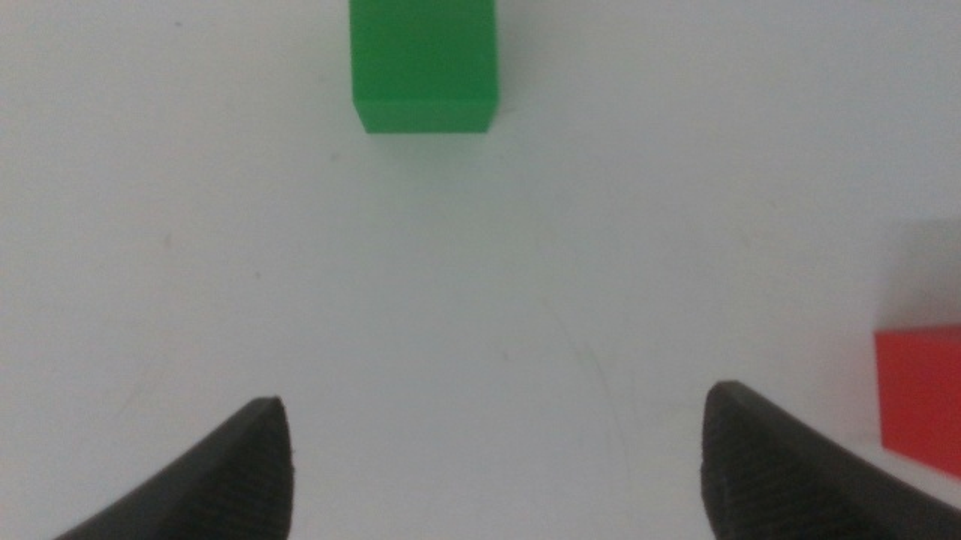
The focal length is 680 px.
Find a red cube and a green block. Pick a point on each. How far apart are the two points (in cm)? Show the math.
Red cube: pixel (919, 351), depth ≈ 26.4 cm
Green block: pixel (422, 39), depth ≈ 23.6 cm
Offset across the image ≈ 22.0 cm
Depth offset = 26.4 − 23.6 = 2.8 cm
Straight-line distance = √(offset across the image² + depth offset²) = √(22.0² + 2.8²) = 22.2 cm
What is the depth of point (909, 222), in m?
0.30
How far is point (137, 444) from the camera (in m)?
0.28
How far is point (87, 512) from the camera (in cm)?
27.5
